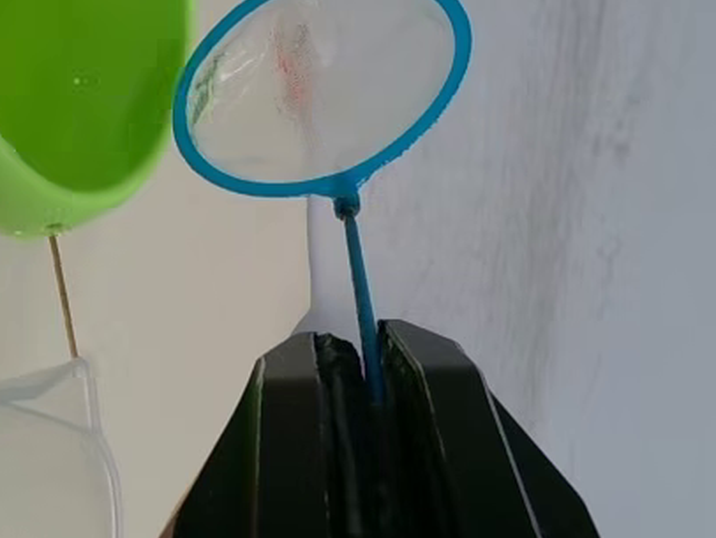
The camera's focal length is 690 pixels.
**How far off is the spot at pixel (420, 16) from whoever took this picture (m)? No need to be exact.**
0.18 m

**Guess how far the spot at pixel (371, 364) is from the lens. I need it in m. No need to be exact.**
0.08 m

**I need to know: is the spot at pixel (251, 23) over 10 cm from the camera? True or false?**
true

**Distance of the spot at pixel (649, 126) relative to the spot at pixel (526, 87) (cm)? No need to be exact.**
11 cm

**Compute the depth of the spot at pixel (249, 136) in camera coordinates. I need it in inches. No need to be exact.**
7 in

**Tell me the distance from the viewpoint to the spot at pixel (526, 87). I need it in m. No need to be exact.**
0.64 m

